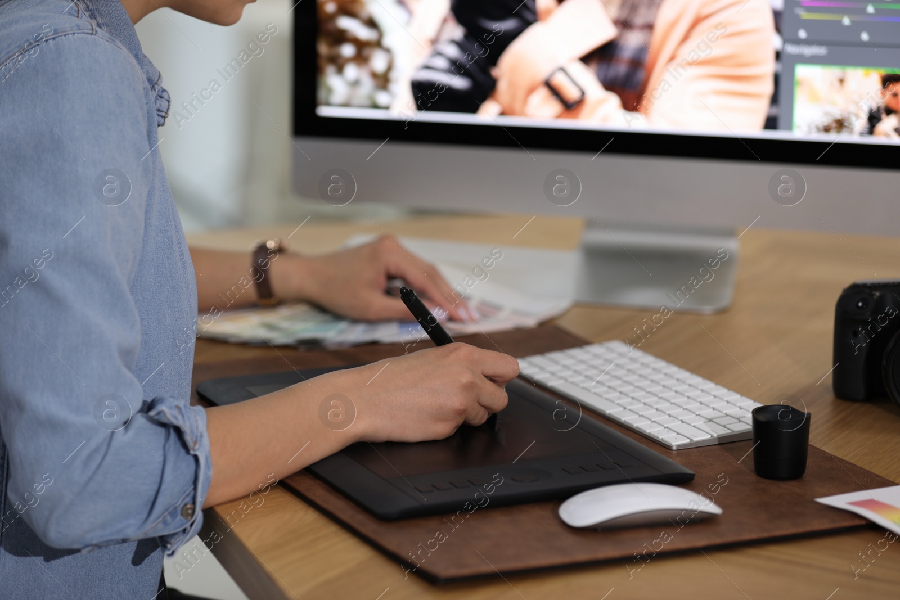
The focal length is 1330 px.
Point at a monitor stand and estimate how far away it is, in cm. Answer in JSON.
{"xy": [656, 268], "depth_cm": 142.4}
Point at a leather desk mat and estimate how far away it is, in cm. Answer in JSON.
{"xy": [545, 526], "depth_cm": 85.8}
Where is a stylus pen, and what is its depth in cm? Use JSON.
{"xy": [432, 329], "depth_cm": 105.9}
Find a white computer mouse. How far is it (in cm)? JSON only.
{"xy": [635, 506], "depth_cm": 84.6}
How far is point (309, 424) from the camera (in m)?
0.925
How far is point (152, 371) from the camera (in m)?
0.932
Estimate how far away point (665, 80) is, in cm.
131.0
